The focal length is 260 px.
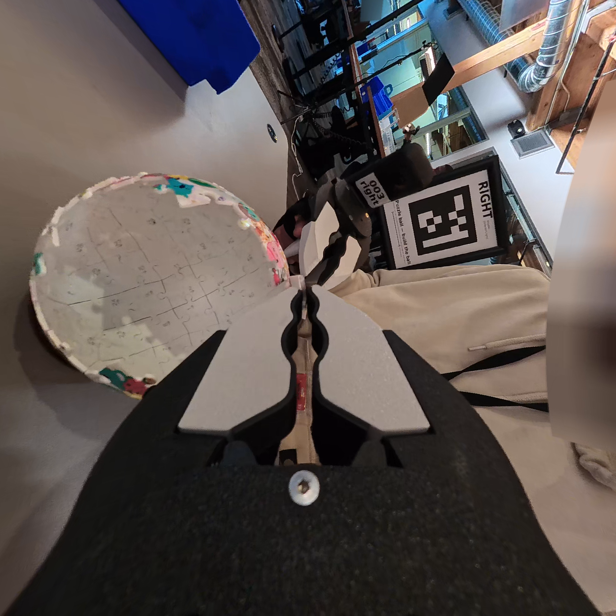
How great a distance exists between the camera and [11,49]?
0.162 m

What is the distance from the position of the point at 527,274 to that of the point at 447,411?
493 mm

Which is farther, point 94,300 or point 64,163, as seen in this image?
point 64,163

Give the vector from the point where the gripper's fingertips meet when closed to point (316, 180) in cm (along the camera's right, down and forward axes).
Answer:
(10.2, -155.9, 303.7)

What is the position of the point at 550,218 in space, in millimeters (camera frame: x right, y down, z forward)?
(3137, -1155, 3341)

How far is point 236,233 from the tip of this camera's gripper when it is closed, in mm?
46

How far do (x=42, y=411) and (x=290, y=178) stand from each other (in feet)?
8.775

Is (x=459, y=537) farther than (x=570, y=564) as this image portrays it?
No

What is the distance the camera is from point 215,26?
256mm

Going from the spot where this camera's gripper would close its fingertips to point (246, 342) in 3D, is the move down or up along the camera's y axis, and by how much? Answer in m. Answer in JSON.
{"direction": "down", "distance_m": 0.022}

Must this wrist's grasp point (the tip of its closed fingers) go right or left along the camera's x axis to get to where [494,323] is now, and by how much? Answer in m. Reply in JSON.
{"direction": "right", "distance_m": 0.283}

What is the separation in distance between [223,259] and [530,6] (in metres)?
5.092

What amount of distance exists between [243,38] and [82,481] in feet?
1.304

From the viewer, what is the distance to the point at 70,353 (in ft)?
0.368

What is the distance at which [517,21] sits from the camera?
3027 millimetres

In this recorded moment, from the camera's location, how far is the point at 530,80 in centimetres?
318.4

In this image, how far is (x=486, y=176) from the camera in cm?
65.9

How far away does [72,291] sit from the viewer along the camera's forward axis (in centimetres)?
11.2

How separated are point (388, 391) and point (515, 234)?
508.8 centimetres

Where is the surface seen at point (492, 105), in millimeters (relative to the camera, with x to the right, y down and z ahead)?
(3090, -3391, 4325)

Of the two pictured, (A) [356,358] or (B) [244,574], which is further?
(A) [356,358]

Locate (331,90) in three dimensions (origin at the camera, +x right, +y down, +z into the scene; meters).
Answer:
(0.290, -2.673, 3.178)

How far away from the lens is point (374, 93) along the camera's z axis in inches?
100.22

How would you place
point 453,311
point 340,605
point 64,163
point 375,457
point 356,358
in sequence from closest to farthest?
point 340,605 < point 375,457 < point 356,358 < point 64,163 < point 453,311

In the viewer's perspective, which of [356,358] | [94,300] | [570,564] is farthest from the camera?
[570,564]

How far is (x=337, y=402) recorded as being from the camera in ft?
0.228

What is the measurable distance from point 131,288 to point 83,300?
0.019m
